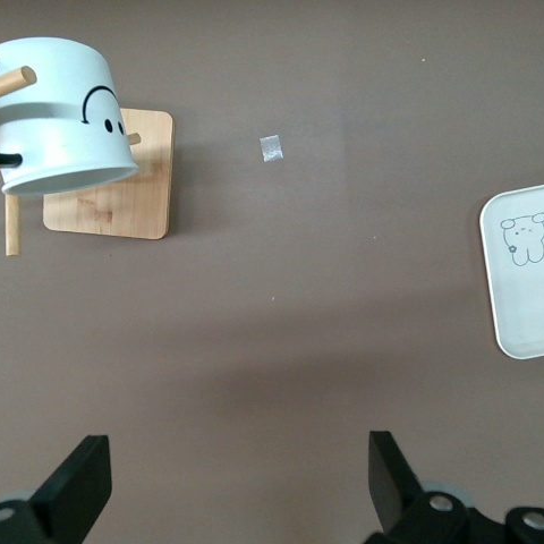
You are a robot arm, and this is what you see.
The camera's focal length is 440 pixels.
fingertip-to-white cup lateral offset:
left 4.9 inches
the white cup ahead of fingertips along the gripper's axis:
5.0 inches
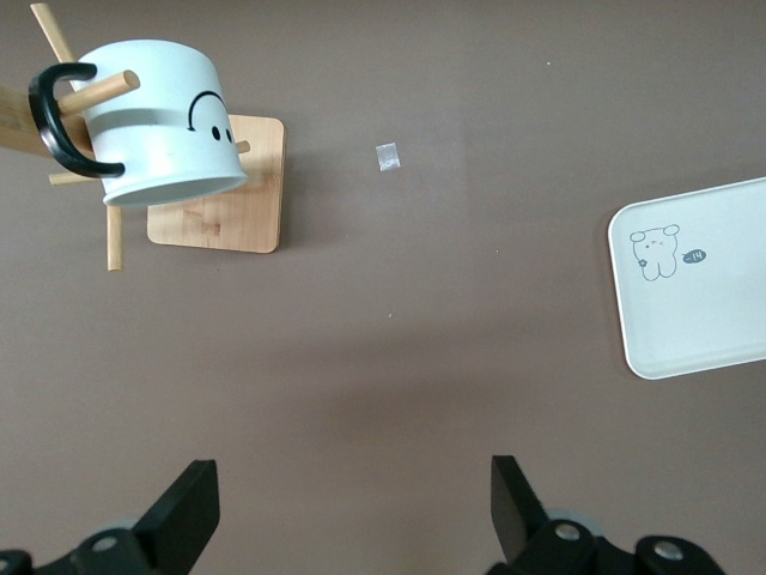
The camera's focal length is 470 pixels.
fingertip-to-white cup lateral offset:
left 5.0 inches
the white cup ahead of fingertips along the gripper's axis:
5.0 inches
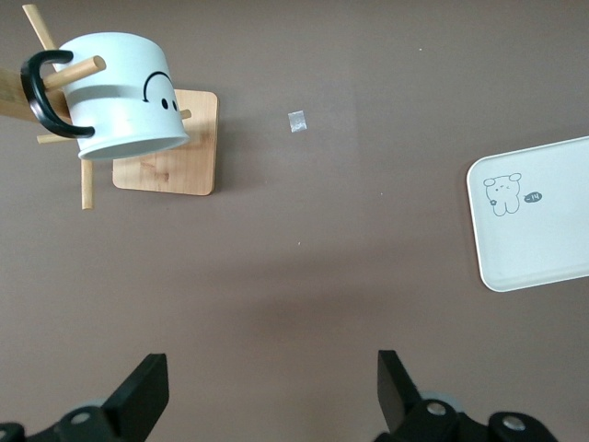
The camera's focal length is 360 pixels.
fingertip-to-white cup lateral offset:
left 5.0 inches
the white cup ahead of fingertips along the gripper's axis:
5.1 inches
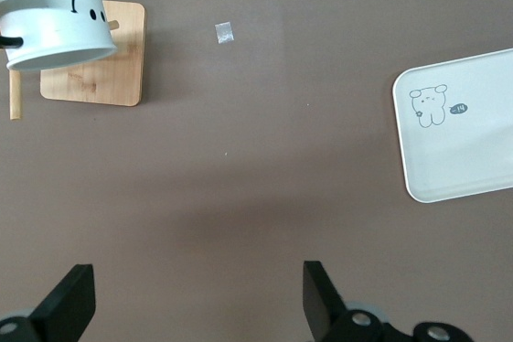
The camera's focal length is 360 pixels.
fingertip-to-white cup lateral offset:
left 5.0 inches
the white cup ahead of fingertips along the gripper's axis:
5.0 inches
